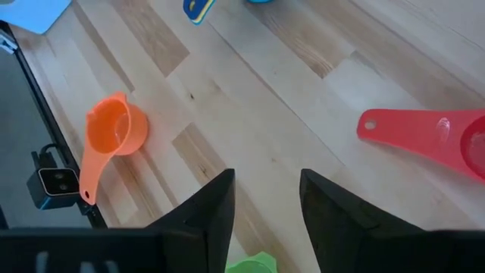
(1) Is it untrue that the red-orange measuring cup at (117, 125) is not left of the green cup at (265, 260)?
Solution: yes
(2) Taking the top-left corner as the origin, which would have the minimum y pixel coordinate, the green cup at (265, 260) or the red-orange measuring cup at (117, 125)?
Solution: the red-orange measuring cup
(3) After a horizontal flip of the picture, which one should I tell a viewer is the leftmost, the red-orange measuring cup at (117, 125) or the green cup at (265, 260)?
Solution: the green cup
